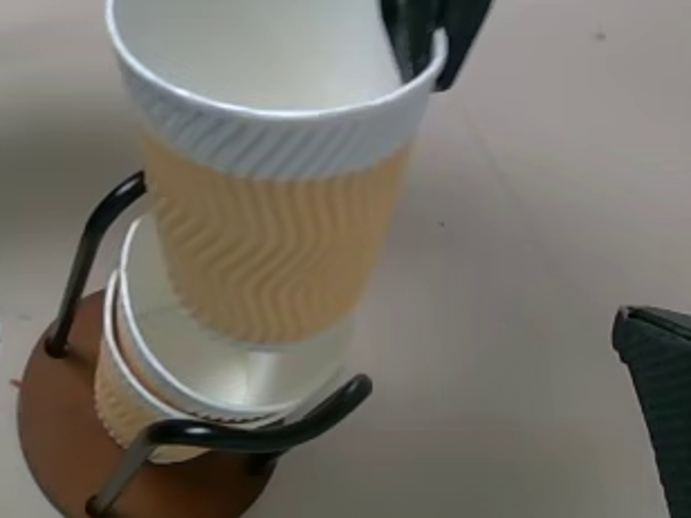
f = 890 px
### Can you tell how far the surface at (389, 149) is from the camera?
Depth: 17.5 centimeters.

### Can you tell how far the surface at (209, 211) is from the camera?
Depth: 18.7 centimeters.

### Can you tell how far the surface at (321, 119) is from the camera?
Depth: 15.8 centimeters.

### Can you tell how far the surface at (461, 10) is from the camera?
Depth: 17.0 centimeters.

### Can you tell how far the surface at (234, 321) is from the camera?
Depth: 22.0 centimeters.

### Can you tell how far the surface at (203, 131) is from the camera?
Depth: 16.5 centimeters.

